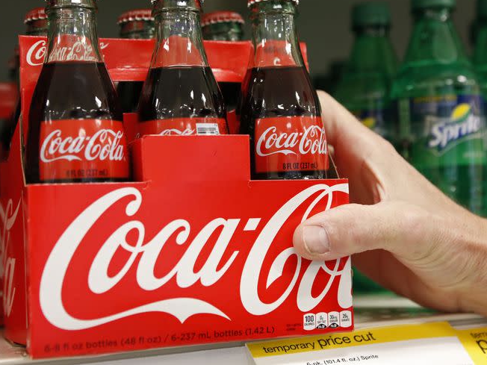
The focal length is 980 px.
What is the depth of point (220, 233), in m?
0.491
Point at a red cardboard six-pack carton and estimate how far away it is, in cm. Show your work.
Position in the image: (164, 239)
Edges: (3, 225), (346, 257)
Size in pixels = √((346 - 3)² + (257 - 225)²) = 344 px
True size ≈ 17.2 cm
Distance = focal length · true size / size in pixels = 980 · 17.2 / 344 = 49.0 cm
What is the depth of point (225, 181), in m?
0.492
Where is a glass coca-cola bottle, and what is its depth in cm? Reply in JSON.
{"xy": [74, 98], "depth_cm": 50.0}
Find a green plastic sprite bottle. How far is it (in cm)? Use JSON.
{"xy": [441, 101], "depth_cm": 68.7}
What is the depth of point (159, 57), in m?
0.538
